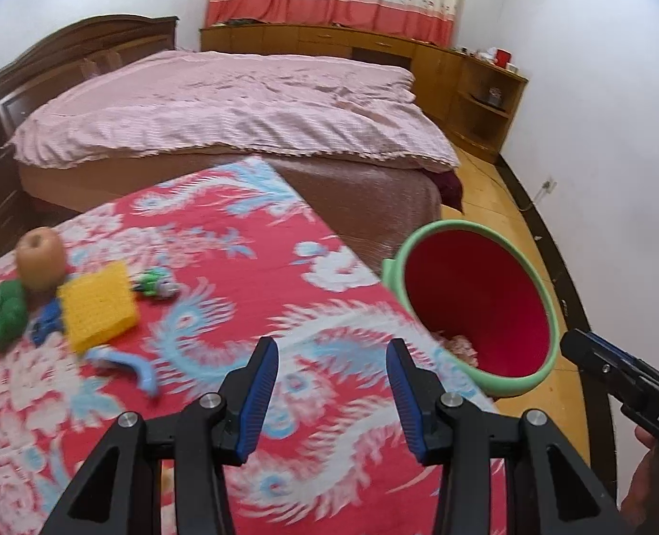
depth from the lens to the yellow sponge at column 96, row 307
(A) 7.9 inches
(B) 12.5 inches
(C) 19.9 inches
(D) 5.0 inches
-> (A) 7.9 inches
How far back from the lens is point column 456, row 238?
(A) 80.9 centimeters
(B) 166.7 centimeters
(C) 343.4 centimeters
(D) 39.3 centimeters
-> (D) 39.3 centimeters
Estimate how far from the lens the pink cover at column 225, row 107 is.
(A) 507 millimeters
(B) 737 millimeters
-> (B) 737 millimeters
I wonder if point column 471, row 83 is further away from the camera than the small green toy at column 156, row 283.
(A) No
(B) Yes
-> (B) Yes
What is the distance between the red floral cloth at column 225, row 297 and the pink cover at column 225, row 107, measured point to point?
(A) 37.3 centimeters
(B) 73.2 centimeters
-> (B) 73.2 centimeters
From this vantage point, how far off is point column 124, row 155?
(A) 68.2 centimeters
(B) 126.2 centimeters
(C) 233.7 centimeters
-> (A) 68.2 centimeters
